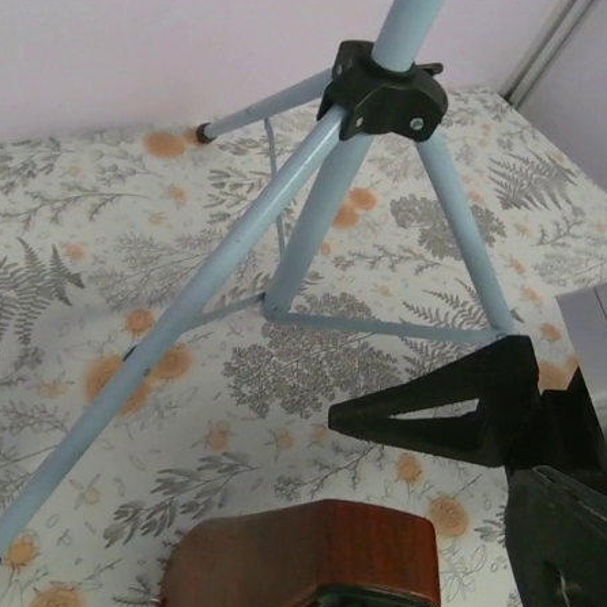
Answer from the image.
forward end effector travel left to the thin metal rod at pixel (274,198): 0.19 m
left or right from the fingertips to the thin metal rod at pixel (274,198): right
